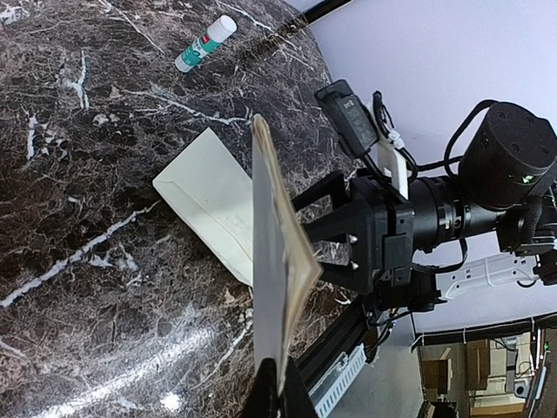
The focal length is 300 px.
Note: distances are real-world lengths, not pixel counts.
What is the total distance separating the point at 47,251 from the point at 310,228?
0.199 metres

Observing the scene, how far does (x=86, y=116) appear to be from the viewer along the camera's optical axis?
0.751 feet

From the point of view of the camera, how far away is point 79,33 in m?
0.229

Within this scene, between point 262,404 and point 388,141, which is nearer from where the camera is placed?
point 262,404

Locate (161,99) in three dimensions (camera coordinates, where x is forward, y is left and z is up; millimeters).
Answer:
(300, 121, 122)

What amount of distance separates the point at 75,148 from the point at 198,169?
13.7 centimetres

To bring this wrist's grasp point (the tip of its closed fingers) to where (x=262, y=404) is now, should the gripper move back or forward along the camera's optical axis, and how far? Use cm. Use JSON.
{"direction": "back", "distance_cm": 2.8}

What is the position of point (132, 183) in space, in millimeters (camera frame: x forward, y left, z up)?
(255, 128, 25)

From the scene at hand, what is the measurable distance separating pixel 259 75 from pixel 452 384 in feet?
13.645

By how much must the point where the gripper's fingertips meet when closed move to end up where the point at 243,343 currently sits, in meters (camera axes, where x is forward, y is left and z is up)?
(0.215, 0.033, -0.093)

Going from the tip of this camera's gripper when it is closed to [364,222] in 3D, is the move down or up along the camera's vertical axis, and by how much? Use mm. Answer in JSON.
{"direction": "up", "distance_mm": 46}

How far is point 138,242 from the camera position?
0.248 meters

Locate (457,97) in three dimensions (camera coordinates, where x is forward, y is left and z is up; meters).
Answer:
(0.598, -0.456, 0.275)

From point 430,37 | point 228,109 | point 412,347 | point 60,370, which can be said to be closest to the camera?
point 60,370

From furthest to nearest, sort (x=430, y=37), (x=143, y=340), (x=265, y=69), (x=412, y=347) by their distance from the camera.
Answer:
(x=412, y=347) → (x=430, y=37) → (x=265, y=69) → (x=143, y=340)

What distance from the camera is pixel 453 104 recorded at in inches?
23.89

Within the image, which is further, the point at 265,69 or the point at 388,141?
the point at 265,69

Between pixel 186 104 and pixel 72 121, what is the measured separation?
14.0 cm

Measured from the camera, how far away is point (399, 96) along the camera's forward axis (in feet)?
2.253

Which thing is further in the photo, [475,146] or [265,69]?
[265,69]

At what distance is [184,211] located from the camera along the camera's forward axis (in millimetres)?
294

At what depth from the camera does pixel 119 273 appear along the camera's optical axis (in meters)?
0.227

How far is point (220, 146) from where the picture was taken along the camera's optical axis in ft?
1.160

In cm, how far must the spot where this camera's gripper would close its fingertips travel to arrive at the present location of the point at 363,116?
16.2

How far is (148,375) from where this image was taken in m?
0.218

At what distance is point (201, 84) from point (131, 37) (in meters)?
0.109

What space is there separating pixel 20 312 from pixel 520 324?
3.151 feet
